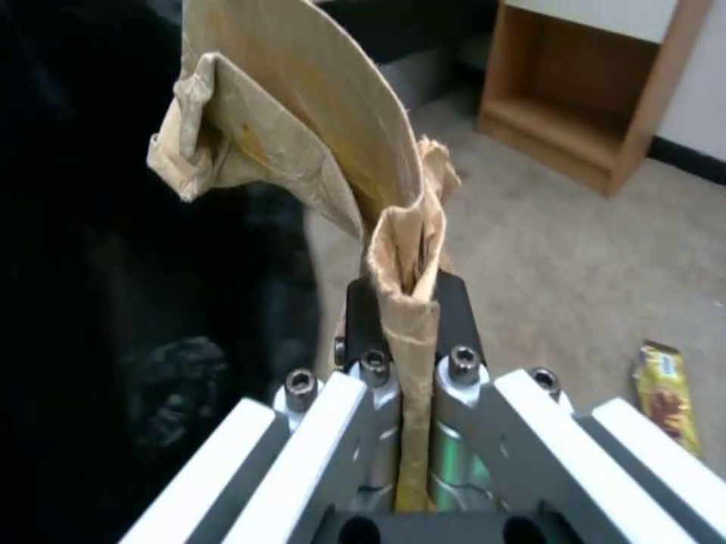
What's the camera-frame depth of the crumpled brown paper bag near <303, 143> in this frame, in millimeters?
I'd estimate 145 millimeters.
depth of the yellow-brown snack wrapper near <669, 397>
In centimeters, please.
Roughly 52.5 centimeters from the viewpoint.
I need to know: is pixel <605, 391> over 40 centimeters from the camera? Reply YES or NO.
YES
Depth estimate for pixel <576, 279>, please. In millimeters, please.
Its depth is about 707 millimeters.
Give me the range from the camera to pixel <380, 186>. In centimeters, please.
Around 14.5 centimeters.
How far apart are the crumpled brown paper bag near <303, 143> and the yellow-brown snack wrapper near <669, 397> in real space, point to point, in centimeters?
It's about 62.5 centimeters.
